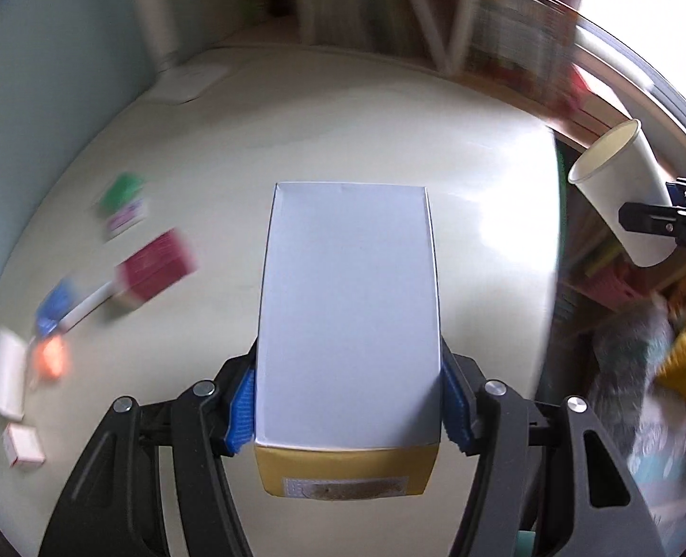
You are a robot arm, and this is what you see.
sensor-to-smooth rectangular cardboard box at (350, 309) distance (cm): 9.1
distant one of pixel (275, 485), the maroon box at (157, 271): maroon box at (157, 271)
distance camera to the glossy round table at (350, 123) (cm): 29.1
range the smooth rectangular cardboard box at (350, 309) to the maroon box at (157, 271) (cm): 17.8
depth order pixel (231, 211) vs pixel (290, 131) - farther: pixel (290, 131)
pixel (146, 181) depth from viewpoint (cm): 26.7
